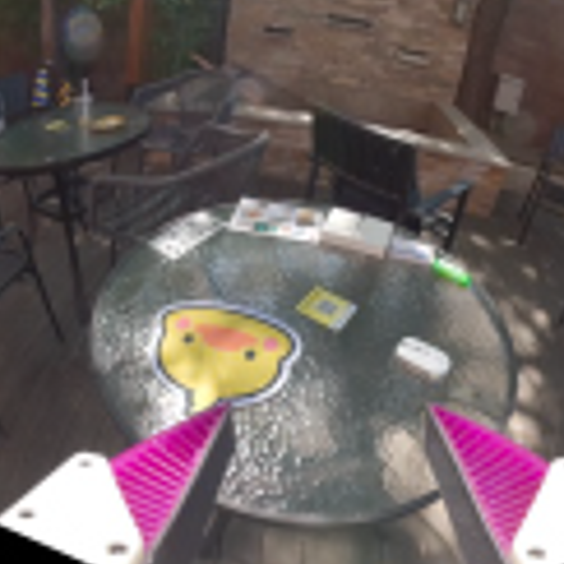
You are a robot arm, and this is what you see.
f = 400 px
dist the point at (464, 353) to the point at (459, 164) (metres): 2.28
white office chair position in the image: not in view
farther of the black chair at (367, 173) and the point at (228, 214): black chair at (367, 173)
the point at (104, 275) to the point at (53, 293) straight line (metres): 0.28
